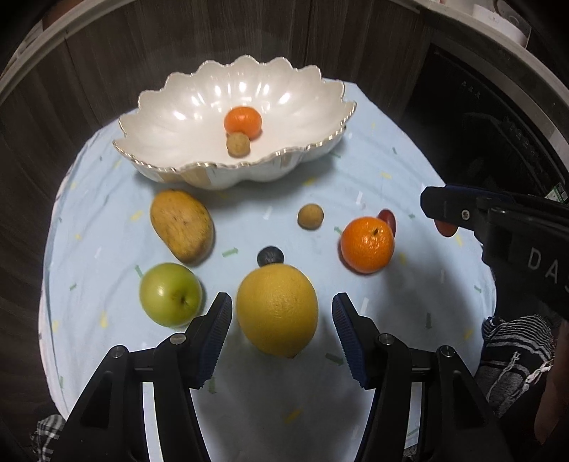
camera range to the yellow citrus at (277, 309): 4 inches.
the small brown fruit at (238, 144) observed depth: 8 inches.
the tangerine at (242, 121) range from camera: 9 inches.
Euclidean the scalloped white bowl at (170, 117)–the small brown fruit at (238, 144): 5 inches.
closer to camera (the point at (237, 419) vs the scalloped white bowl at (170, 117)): The point at (237, 419).
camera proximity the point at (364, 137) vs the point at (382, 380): The point at (382, 380).
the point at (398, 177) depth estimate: 9 inches.
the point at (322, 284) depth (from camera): 7 inches.
